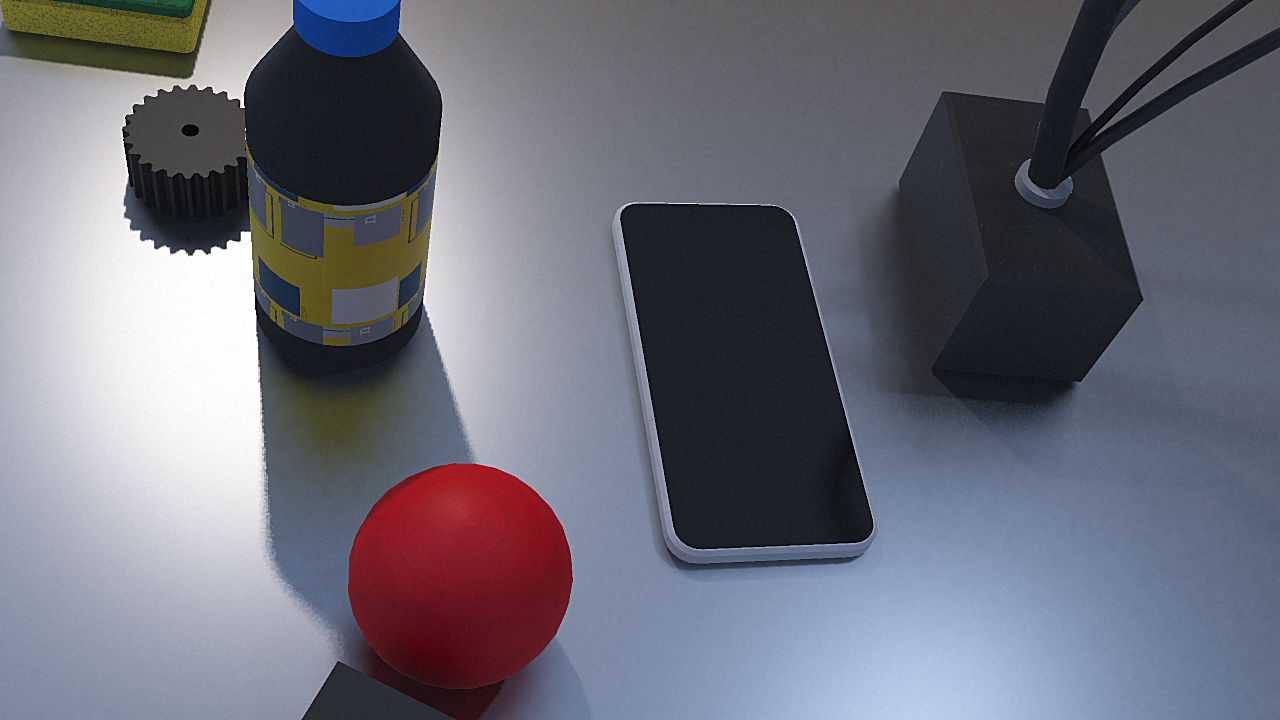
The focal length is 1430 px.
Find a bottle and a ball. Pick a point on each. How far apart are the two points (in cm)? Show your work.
Bottle: pixel (341, 184), depth ≈ 42.3 cm
Ball: pixel (460, 576), depth ≈ 39.4 cm
Difference in the image plane ≈ 11.9 cm
Depth difference = 42.3 - 39.4 = 2.9 cm
Total distance = √(difference in the image plane² + depth difference²) = √(11.9² + 2.9²) = 12.2 cm
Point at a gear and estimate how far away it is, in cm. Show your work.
Location: (187, 152)
Edge pixels: (181, 88), (188, 219)
Apparent size = √((188 - 181)² + (219 - 88)²) = 131 px
Physical size ≈ 5.0 cm
Depth = focal length × physical size / apparent size = 1430 × 5.0 / 131 = 54.6 cm
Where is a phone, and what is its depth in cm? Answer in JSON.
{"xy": [739, 386], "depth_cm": 51.9}
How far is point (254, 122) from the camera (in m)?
0.423
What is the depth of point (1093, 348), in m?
0.541
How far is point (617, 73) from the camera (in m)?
0.615
